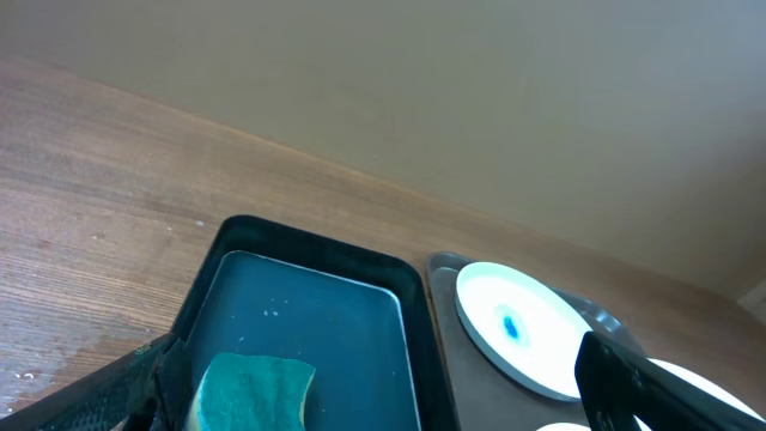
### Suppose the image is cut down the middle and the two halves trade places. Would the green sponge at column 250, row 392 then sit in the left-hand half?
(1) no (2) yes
1

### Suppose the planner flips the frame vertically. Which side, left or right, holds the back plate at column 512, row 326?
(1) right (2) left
1

